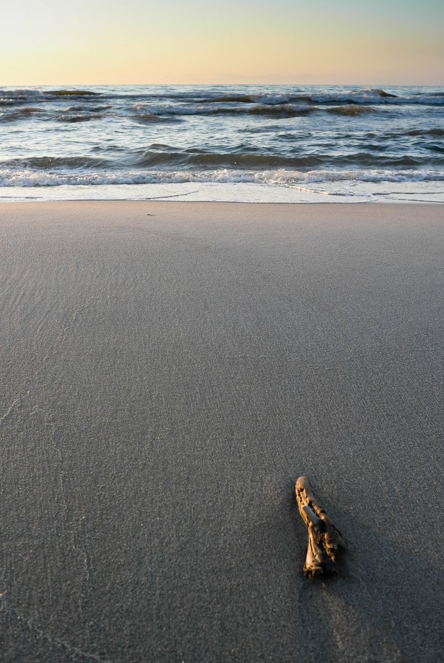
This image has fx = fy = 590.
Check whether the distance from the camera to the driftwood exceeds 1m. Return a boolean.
True
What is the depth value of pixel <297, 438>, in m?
1.59m
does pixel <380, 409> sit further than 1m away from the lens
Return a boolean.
True
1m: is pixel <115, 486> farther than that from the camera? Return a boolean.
True
